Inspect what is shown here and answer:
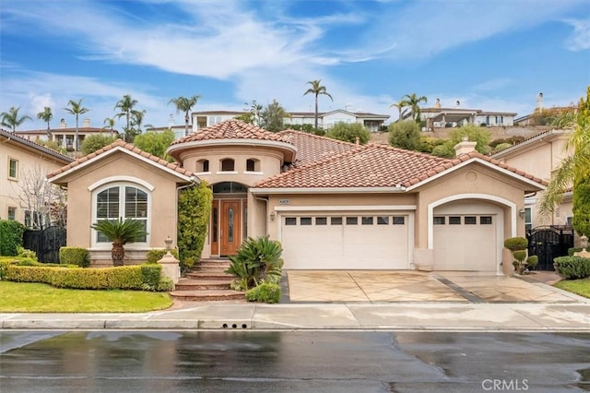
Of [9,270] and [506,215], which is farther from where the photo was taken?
[506,215]

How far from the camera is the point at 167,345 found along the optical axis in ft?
32.7

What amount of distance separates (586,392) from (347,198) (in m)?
14.3

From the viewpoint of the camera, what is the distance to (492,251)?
20891 mm

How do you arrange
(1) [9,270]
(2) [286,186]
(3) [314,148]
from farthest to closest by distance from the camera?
(3) [314,148], (2) [286,186], (1) [9,270]

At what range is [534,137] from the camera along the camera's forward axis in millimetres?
27891

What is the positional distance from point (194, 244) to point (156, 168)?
294 cm

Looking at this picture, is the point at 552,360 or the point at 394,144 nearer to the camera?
the point at 552,360

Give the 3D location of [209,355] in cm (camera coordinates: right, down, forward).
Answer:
(-143, 266, 905)

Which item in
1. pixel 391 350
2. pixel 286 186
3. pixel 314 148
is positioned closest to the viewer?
pixel 391 350

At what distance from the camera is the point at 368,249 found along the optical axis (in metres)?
21.0

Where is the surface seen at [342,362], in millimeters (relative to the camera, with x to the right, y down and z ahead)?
(753, 2624, 8586)

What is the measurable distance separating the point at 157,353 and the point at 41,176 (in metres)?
22.6

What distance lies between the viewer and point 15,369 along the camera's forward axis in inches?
314

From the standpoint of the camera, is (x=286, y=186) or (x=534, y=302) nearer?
(x=534, y=302)

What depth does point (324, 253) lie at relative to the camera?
21031mm

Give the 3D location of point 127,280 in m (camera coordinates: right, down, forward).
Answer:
(-4.98, 2.51, 16.12)

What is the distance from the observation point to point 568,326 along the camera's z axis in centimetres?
1205

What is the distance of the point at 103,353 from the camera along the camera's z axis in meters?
9.12

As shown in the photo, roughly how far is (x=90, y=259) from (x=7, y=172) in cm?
1054

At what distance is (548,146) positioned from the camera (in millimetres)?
27500

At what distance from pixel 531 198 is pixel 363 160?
10.6 meters

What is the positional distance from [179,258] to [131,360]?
10.0 metres
